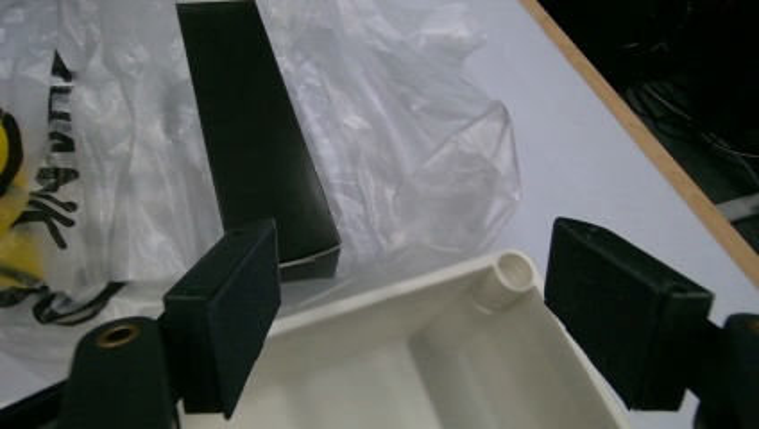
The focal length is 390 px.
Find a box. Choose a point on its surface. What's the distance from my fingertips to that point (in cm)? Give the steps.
Where the fingertips would meet: at (409, 244), depth ≈ 11.2 cm
Box: at (255, 134), depth ≈ 19.7 cm
Forward = object depth − fingertip depth = 19.7 − 11.2 = 8.5 cm
Right of the fingertips ≈ -7.1 cm
Down from the fingertips ≈ -4.9 cm
Straight-line distance = √(forward² + right² + down²) = √(8.5² + (-7.1)² + (-4.9)²) = 12.1 cm
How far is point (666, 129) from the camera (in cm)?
154.5
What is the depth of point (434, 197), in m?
0.200
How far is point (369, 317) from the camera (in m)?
0.155
